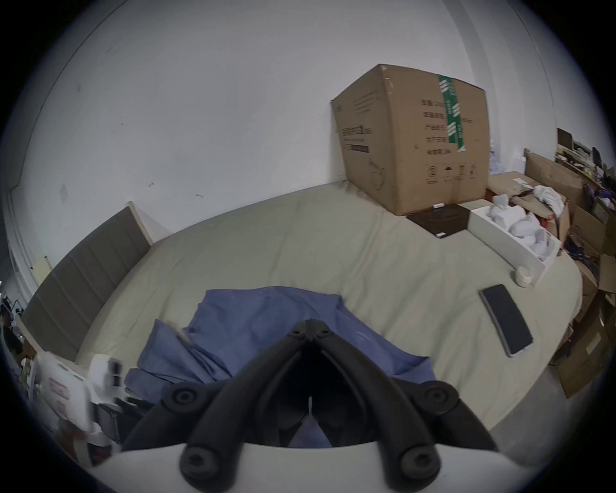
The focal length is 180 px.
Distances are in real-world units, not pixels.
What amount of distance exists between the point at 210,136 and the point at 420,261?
1.174 meters

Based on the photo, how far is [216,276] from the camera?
0.507 m

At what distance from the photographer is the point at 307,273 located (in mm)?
431

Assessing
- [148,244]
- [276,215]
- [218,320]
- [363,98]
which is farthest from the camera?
[148,244]

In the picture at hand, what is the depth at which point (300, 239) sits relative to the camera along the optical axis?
0.574 meters

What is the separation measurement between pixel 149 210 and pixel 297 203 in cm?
111.8

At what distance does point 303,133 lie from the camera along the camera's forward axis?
3.019 feet

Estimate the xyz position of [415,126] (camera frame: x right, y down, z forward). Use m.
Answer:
(0.326, -0.364, 0.412)

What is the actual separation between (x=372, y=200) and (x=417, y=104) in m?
0.421

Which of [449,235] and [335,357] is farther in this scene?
[449,235]

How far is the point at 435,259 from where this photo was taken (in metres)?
0.365

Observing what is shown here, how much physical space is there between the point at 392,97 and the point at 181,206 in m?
1.295

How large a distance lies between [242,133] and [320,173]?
0.529 m

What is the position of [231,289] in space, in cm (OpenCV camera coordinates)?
(-19.9, 11.1, 44.3)

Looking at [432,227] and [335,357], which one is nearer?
[335,357]

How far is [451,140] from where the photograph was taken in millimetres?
425

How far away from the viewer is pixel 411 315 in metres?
0.274

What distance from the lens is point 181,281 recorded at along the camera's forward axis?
0.529 meters

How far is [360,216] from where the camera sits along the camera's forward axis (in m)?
0.621

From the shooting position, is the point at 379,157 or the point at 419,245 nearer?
the point at 419,245

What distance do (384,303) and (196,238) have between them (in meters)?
0.905

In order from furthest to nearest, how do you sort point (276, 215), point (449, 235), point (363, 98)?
1. point (276, 215)
2. point (363, 98)
3. point (449, 235)

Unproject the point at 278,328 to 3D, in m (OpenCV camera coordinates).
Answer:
(-0.055, 0.153, 0.318)
